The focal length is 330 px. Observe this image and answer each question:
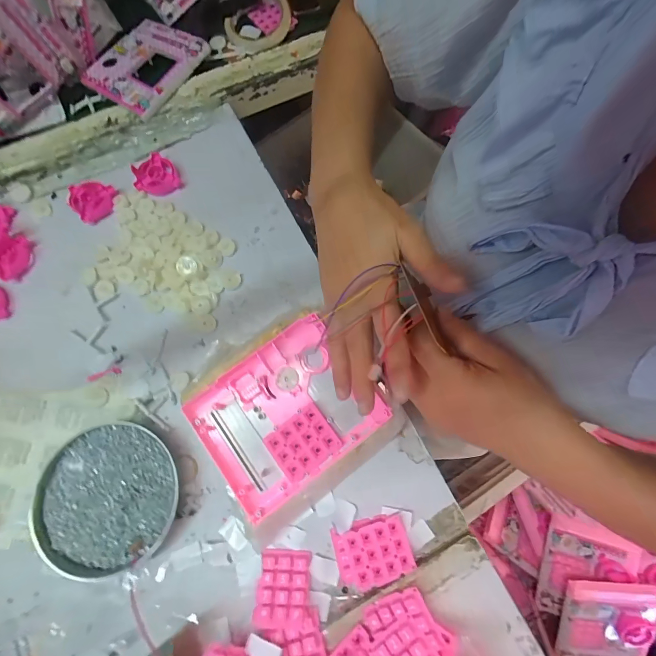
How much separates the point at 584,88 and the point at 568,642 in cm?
78.0

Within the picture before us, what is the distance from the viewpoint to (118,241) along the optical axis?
40.0 cm

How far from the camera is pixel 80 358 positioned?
1.211ft

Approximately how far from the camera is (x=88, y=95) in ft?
1.461

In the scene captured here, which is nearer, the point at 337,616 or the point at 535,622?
the point at 337,616

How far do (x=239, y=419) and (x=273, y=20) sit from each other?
56.9 centimetres

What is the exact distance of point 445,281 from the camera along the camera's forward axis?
21.4cm

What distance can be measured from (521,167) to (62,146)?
527 mm

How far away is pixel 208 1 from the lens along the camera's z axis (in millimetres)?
464

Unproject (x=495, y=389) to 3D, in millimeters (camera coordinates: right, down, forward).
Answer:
(109, 40, 212)

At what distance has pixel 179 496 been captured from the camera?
1.096 feet

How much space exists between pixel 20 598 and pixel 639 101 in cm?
59.7

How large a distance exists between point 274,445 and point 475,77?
345 millimetres

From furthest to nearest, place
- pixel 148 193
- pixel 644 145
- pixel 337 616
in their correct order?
1. pixel 148 193
2. pixel 337 616
3. pixel 644 145

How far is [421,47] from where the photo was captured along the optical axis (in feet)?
0.770

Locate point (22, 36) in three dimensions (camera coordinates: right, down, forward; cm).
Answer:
(-35.1, -33.5, 37.4)

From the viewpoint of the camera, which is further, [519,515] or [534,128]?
[519,515]

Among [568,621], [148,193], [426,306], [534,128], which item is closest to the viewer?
[534,128]

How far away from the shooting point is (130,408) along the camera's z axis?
353 mm

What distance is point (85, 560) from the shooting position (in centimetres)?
30.8

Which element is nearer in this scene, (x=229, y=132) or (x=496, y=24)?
(x=496, y=24)

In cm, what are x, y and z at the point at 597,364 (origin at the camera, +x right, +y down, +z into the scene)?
(17.8, 2.4, 21.5)

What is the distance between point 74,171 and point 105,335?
0.231 metres
